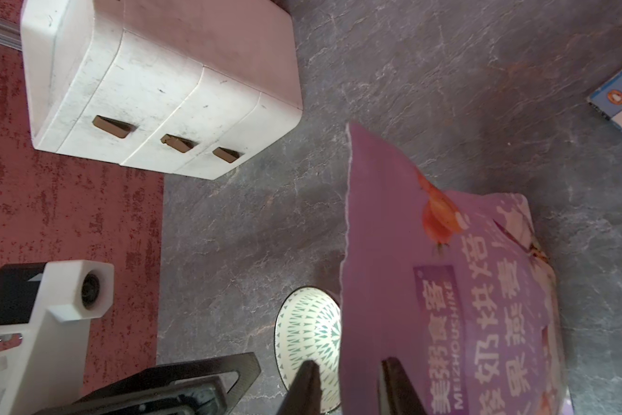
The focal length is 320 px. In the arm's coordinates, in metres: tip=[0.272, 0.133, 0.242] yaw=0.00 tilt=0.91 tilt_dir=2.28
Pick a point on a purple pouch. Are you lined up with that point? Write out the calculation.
Purple pouch: at (450, 303)
Going straight down, the gripper lands at: (352, 376)
Gap right in the image ≈ 0.008 m
Gap up in the image ≈ 0.015 m
Image right, in the arm's axes = (cos(yaw), sin(yaw)) = (cos(0.00), sin(0.00)) = (1.000, 0.000)
Image up, in the arm's axes = (-sin(yaw), cos(yaw)) = (0.000, 1.000)
Move = gap right × image right + gap up × image up = 0.008 × (1.000, 0.000) + 0.015 × (0.000, 1.000) = (0.008, 0.015) m
New position = tip + move = (0.272, 0.133) + (0.008, 0.015) = (0.280, 0.148) m
Distance to move = √(0.008² + 0.015²) = 0.017 m
Lined up (within 0.02 m)? 0.017 < 0.02, so yes
